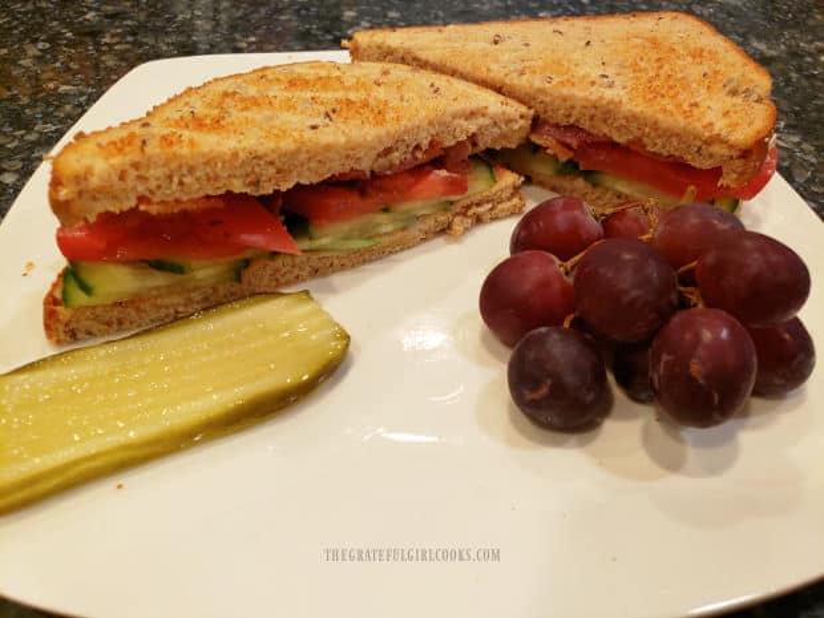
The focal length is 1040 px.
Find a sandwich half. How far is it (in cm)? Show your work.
Position in the image: (271, 186)
Opposite edges: (60, 246), (530, 114)
Apparent size = √((530 - 60)² + (246 - 114)²) = 488 px
Physical size ≈ 12.4 cm
Depth = focal length × physical size / apparent size = 1040 × 12.4 / 488 = 26.4 cm
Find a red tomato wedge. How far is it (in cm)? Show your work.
Position in the image: (180, 234)
Opposite edges: (57, 242), (283, 226)
Apparent size = √((283 - 57)² + (242 - 226)²) = 227 px
Physical size ≈ 5.6 cm
Depth = focal length × physical size / apparent size = 1040 × 5.6 / 227 = 25.7 cm
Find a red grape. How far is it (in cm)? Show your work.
Position in the image: (702, 367)
Opposite edges: (695, 425), (709, 309)
Apparent size = √((709 - 695)² + (425 - 309)²) = 117 px
Physical size ≈ 2.4 cm
Depth = focal length × physical size / apparent size = 1040 × 2.4 / 117 = 21.3 cm
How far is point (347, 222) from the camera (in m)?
0.28
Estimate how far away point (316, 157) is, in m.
0.26
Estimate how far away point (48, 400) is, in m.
0.22
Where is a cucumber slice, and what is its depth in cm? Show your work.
Position in the image: (140, 278)
Opposite edges: (63, 287), (245, 266)
Apparent size = √((245 - 63)² + (287 - 266)²) = 183 px
Physical size ≈ 4.5 cm
Depth = focal length × physical size / apparent size = 1040 × 4.5 / 183 = 25.6 cm
